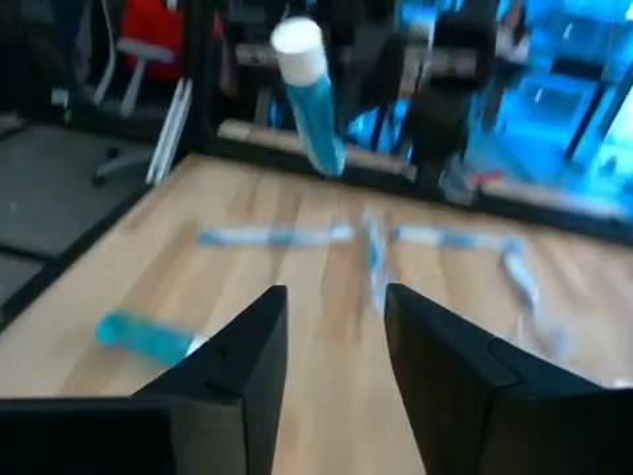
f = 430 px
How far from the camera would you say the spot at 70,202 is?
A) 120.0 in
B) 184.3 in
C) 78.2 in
C) 78.2 in
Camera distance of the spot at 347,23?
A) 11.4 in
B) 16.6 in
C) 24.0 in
A) 11.4 in
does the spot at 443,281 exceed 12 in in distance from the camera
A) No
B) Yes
B) Yes
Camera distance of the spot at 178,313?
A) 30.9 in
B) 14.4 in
B) 14.4 in
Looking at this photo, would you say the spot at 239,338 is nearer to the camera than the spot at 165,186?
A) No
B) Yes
B) Yes
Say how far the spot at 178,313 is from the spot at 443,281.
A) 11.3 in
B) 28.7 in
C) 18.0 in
A) 11.3 in
